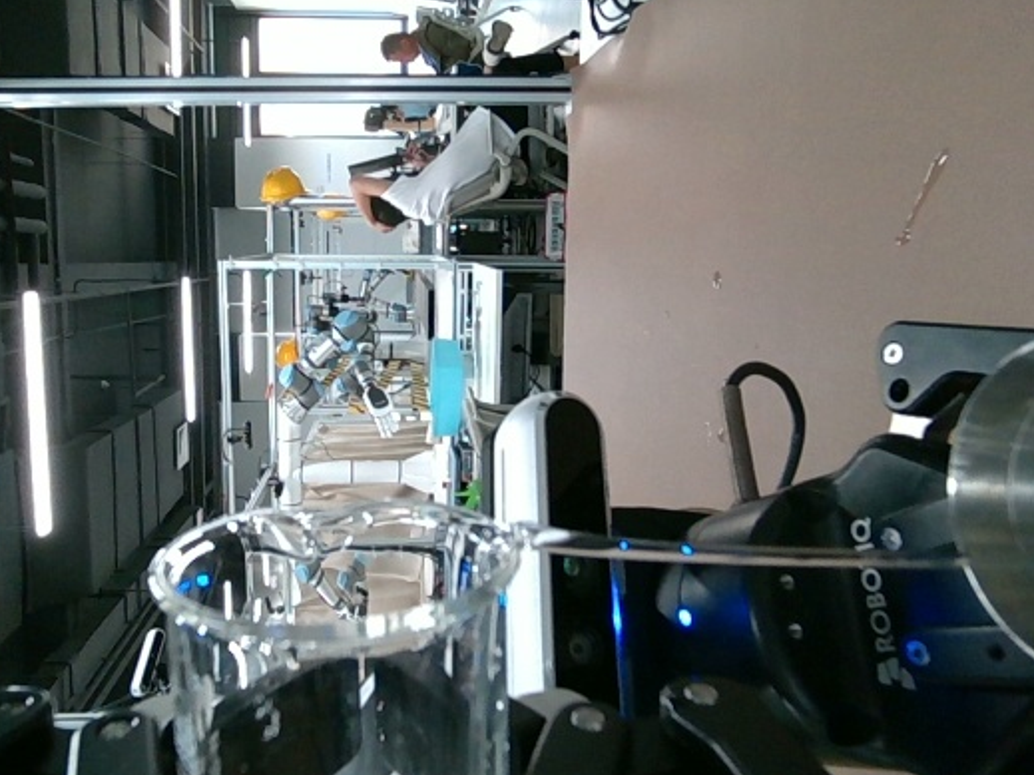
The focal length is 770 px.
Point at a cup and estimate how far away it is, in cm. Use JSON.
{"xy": [337, 658], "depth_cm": 9.4}
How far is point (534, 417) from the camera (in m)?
0.25
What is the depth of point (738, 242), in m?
0.69
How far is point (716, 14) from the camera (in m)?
0.73
